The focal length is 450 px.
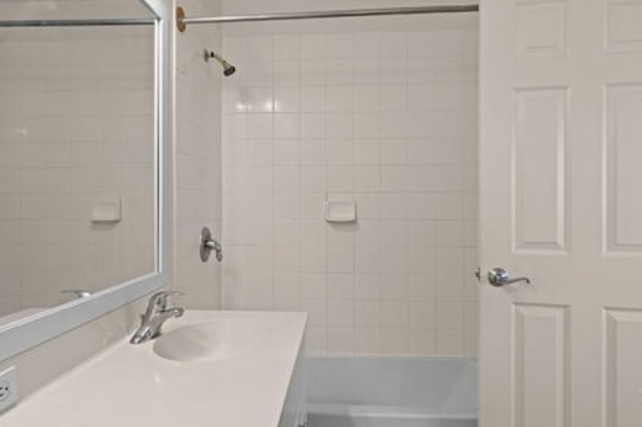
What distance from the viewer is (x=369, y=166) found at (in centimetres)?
266

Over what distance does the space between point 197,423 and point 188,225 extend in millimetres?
1379

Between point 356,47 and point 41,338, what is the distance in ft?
7.54

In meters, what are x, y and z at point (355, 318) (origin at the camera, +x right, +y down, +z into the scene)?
(0.20, 0.63, 2.65)

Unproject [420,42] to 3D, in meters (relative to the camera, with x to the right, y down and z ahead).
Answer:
(0.58, -1.00, 2.65)

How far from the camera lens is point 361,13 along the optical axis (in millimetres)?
1936

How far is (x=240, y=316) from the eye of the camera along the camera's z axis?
1.53 m

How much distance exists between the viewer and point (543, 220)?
167 centimetres

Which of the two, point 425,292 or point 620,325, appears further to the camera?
point 425,292

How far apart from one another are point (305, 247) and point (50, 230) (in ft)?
5.66

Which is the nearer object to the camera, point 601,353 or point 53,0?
point 53,0

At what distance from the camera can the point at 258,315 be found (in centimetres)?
155

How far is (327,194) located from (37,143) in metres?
1.80

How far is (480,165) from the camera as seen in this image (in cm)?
174

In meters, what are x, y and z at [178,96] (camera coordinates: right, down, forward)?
(-0.59, -0.48, 1.86)

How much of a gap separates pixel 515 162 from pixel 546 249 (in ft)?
1.14

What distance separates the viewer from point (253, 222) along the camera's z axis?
2687 mm

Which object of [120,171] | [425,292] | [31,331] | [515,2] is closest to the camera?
[31,331]

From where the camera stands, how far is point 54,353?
945mm

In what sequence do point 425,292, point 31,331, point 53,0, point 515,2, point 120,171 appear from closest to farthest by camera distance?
point 31,331, point 53,0, point 120,171, point 515,2, point 425,292

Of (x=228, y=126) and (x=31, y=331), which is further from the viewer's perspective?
(x=228, y=126)

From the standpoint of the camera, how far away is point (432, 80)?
264 centimetres

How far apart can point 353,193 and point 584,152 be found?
4.22 ft
